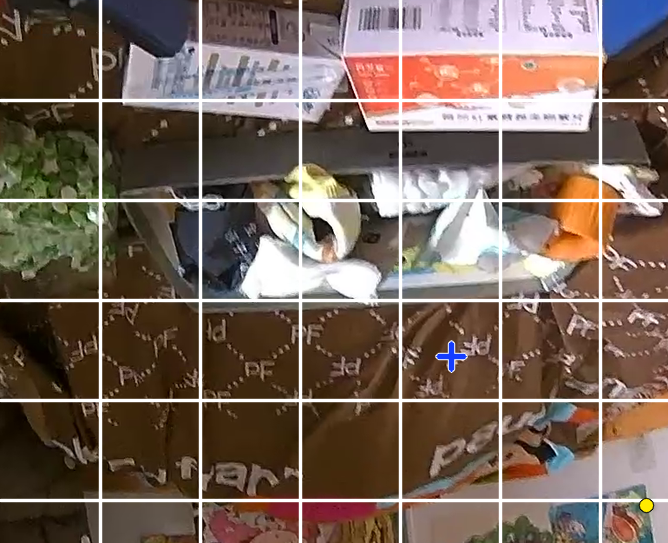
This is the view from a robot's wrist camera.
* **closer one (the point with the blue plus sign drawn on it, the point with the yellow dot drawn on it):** the point with the blue plus sign drawn on it
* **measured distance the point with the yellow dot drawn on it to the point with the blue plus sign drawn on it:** 91.5 cm
